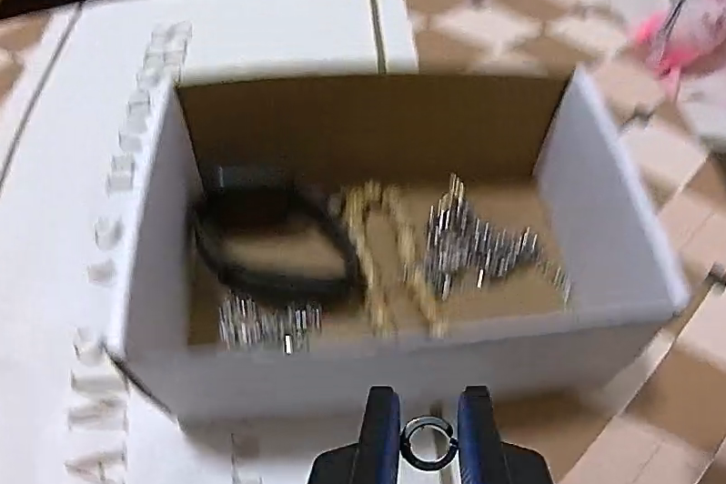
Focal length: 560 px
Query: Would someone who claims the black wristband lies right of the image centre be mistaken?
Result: yes
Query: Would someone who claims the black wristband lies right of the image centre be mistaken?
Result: yes
